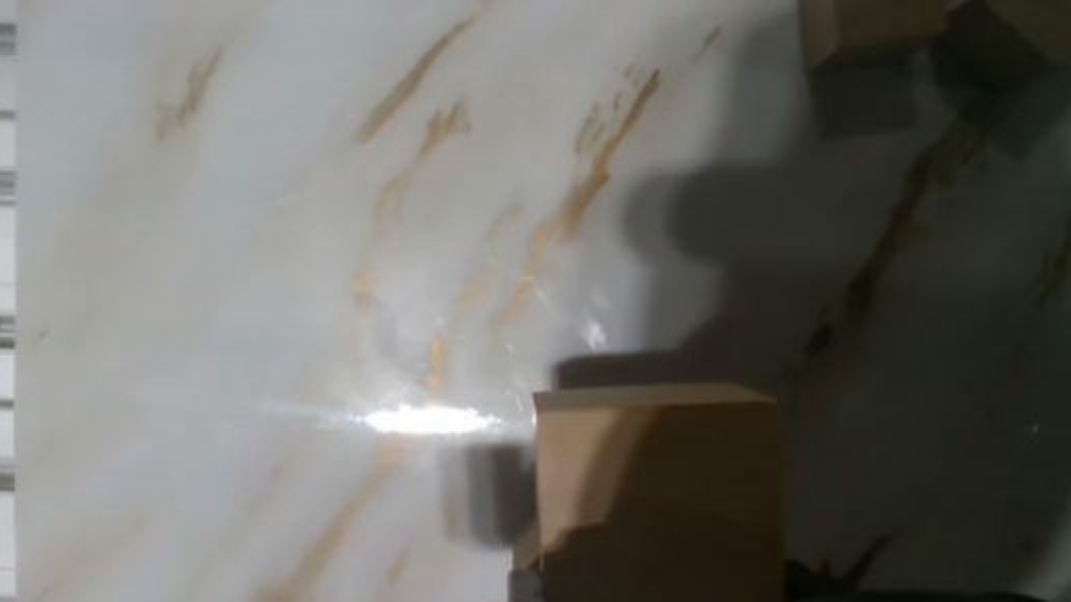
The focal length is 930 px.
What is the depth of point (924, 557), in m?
0.29
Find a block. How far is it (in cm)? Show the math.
Position in the image: (858, 31)
Opposite edges: (802, 35), (938, 35)
Size in the image = 938 - 802 = 136 px
Actual size ≈ 3.7 cm
Distance = focal length × actual size / size in the image = 930 × 3.7 / 136 = 25.3 cm
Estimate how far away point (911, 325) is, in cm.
28.4
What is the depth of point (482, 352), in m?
0.29
